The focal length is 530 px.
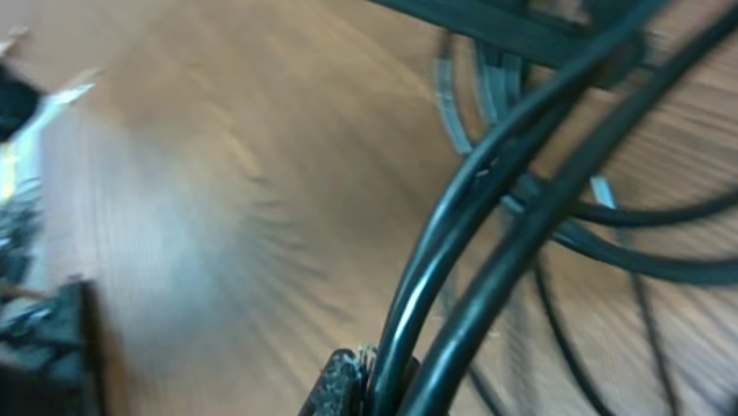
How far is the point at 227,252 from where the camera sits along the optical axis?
45.9 centimetres

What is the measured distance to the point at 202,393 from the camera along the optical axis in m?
0.393

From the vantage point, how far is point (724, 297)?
10.32 inches

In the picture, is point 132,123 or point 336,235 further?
point 132,123

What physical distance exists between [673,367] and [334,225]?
0.806 feet

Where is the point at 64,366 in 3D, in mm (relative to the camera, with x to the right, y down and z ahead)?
(-244, 127, 436)

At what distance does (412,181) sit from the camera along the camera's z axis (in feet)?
1.312

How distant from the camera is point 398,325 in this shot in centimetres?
8.7

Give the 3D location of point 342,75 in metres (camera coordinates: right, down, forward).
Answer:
(-0.025, -0.128, 0.511)

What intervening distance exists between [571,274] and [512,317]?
1.66 inches

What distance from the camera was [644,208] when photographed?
305mm

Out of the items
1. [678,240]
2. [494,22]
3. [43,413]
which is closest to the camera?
[494,22]

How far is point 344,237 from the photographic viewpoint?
0.405m

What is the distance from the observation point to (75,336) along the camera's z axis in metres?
0.456

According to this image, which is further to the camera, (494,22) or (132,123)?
(132,123)

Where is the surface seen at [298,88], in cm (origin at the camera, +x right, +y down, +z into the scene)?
(-7.0, -12.0, 53.4)

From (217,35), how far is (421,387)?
0.691 meters

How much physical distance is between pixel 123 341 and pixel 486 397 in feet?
1.063

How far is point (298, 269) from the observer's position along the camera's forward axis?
1.343ft

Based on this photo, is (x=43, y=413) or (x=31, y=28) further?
(x=31, y=28)

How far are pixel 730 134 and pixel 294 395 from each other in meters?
0.316

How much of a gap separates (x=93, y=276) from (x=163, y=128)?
0.610ft

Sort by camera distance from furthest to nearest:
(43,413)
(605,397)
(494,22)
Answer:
(43,413)
(605,397)
(494,22)
